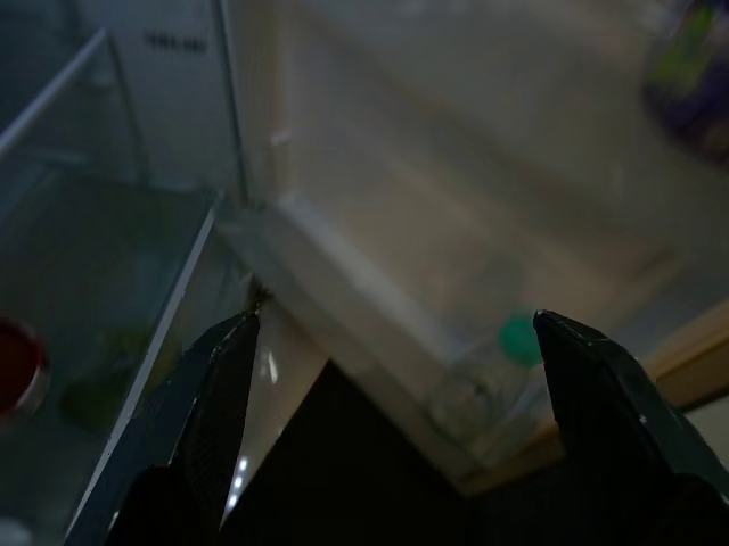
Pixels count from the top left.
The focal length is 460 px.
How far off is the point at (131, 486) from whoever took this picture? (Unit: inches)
2.4 inches

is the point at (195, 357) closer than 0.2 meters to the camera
yes

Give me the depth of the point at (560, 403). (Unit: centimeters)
9.6 centimeters

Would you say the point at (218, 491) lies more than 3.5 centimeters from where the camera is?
yes

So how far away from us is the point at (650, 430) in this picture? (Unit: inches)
2.7 inches

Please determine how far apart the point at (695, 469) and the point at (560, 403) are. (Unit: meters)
0.034 meters

